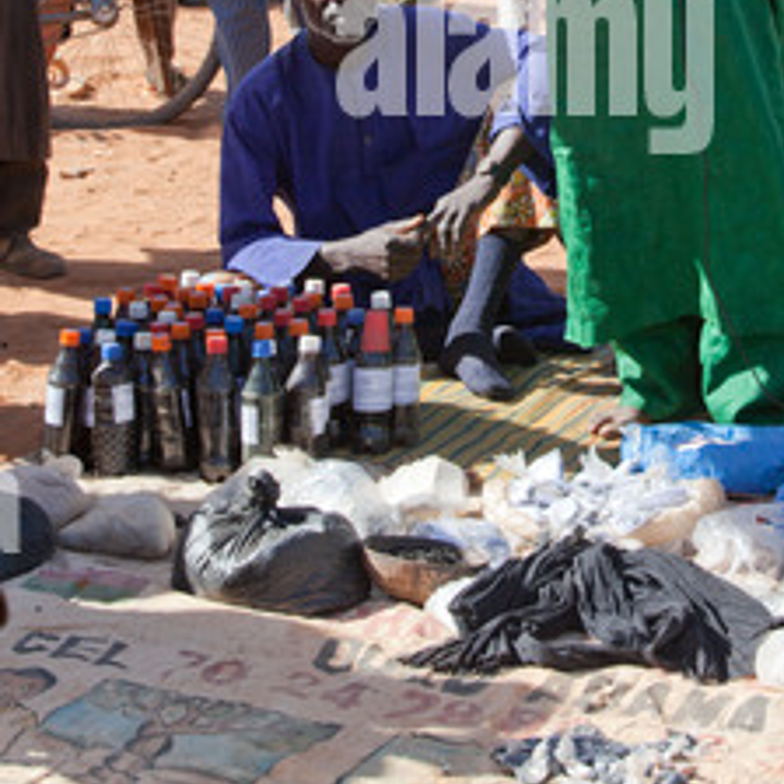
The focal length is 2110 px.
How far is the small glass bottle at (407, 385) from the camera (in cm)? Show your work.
Endpoints: (408, 305), (407, 446)
Physical size ≈ 32.2 cm
Apparent size = √((408 - 407)² + (446 - 305)²) = 141 px
Depth = focal length · physical size / apparent size = 2110 · 32.2 / 141 = 481.9 cm
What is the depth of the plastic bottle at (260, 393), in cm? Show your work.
Endpoints: (261, 338), (261, 457)
Physical size ≈ 26.0 cm
Apparent size = 457 - 338 = 119 px
Depth = focal length · physical size / apparent size = 2110 · 26.0 / 119 = 461.0 cm
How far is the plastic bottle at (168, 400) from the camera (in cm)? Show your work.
Endpoints: (163, 327), (170, 474)
Physical size ≈ 32.5 cm
Apparent size = √((170 - 163)² + (474 - 327)²) = 147 px
Depth = focal length · physical size / apparent size = 2110 · 32.5 / 147 = 466.5 cm
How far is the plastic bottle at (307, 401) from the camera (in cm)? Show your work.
Endpoints: (307, 332), (307, 453)
Physical size ≈ 26.7 cm
Apparent size = 453 - 332 = 121 px
Depth = focal length · physical size / apparent size = 2110 · 26.7 / 121 = 465.6 cm
